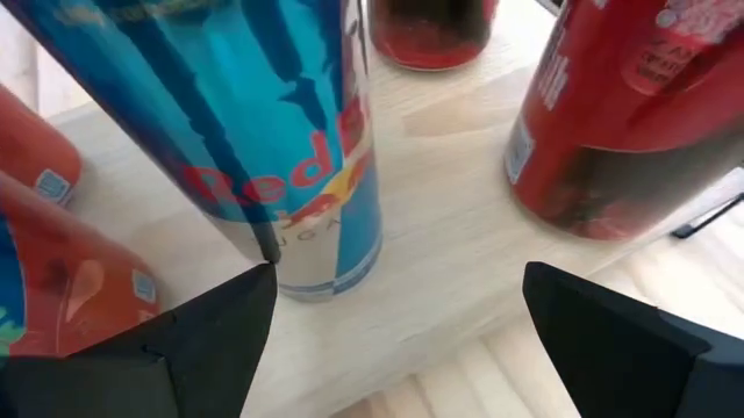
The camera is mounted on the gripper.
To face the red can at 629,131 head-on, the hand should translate 5.8 cm to the right and 4.1 cm up.
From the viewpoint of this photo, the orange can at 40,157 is 16.2 cm away.
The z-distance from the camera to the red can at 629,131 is 9.8 cm.
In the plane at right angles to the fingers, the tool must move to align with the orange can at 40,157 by 15.3 cm to the left and 2.1 cm up.
